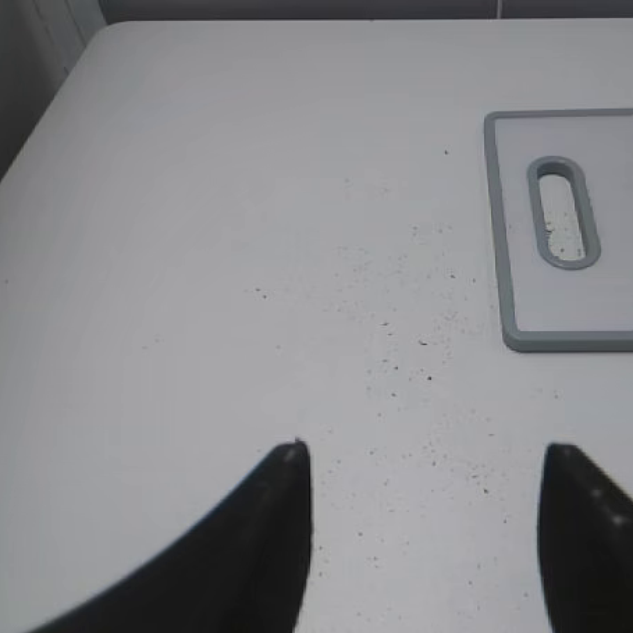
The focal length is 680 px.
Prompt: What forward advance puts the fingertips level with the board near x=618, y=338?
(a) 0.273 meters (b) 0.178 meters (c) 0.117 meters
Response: a

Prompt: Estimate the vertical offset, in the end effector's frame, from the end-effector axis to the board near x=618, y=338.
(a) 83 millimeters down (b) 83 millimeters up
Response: a

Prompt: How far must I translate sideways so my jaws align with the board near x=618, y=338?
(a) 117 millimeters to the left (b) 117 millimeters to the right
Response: b

